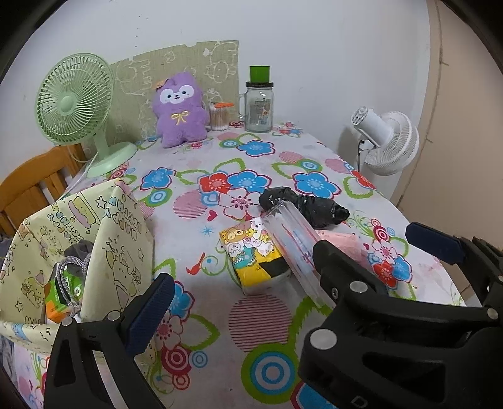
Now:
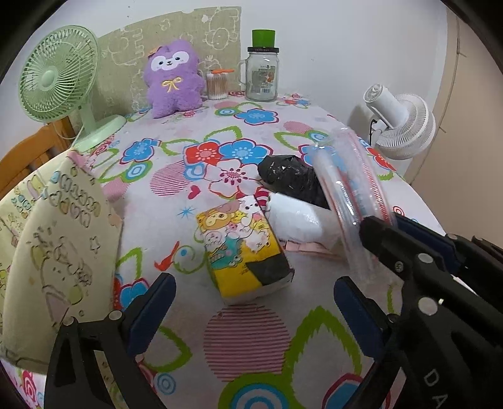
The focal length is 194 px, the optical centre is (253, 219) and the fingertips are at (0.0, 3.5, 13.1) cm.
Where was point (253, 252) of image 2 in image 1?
[263, 256]
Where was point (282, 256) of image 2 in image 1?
[282, 259]
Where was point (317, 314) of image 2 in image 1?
[309, 298]
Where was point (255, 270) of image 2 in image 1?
[265, 267]
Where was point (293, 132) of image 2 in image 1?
[287, 162]
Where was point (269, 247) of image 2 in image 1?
[274, 252]
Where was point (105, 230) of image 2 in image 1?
[145, 244]
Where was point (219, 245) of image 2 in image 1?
[239, 252]
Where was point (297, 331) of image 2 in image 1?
[296, 311]
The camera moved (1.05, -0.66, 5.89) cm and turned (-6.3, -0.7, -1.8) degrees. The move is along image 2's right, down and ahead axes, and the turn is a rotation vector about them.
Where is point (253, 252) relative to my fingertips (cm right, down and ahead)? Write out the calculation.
In image 1: (263, 256)
Lens distortion: small
Without the rotation = (263, 256) rotated by (6.3, 0.7, 1.8) degrees = (264, 235)
Shift in y = 235 - 252 = -17 px
Pixels from centre = 235 - 219 = 16 px
Depth = (focal length · move down - pixels from centre · move ahead) / shift = (194 · (-0.66) - 16 · 5.89) / (-17) = (-128.04 - 94.24) / (-17) = -222.28 / (-17) = 13.1 cm
Right of the camera = (x - centre x) · depth / focal length = (253 - 253) · 13.1 / 194 = 0.0 cm
Down from the camera = (y - centre y) · depth / focal length = (252 - 219) · 13.1 / 194 = 2.2 cm
From the fingertips = (right, down, depth) - fingertips = (0.0, 2.2, 13.1) - (0.0, 3.5, 13.1) = (0.0, -1.3, 0.0) cm
Between the fingers? maybe
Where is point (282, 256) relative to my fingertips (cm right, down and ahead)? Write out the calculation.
In image 1: (282, 259)
Lens distortion: small
Without the rotation = (282, 259) rotated by (6.3, 0.7, 1.8) degrees = (283, 238)
Shift in y = 238 - 256 = -18 px
Pixels from centre = 238 - 219 = 19 px
Depth = (focal length · move down - pixels from centre · move ahead) / shift = (194 · (-0.66) - 19 · 5.89) / (-18) = (-128.04 - 111.91) / (-18) = -239.95 / (-18) = 13.3 cm
Right of the camera = (x - centre x) · depth / focal length = (282 - 253) · 13.3 / 194 = 2.0 cm
Down from the camera = (y - centre y) · depth / focal length = (256 - 219) · 13.3 / 194 = 2.5 cm
From the fingertips = (right, down, depth) - fingertips = (2.0, 2.5, 13.3) - (0.0, 3.5, 13.1) = (2.0, -1.0, 0.2) cm
Between the fingers? maybe
